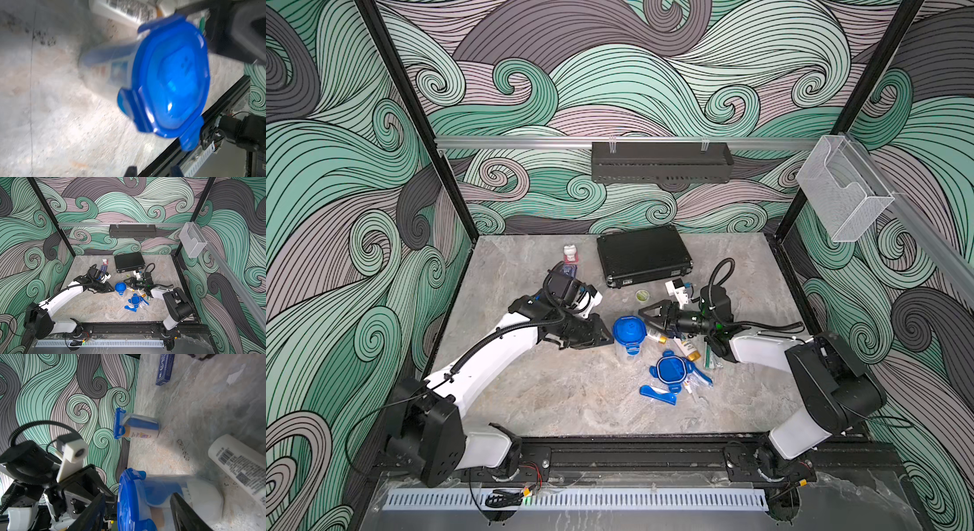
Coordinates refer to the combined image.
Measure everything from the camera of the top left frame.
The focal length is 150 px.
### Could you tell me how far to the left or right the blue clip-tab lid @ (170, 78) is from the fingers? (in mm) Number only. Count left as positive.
-13

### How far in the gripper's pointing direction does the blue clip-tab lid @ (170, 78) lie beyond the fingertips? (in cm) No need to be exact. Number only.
4

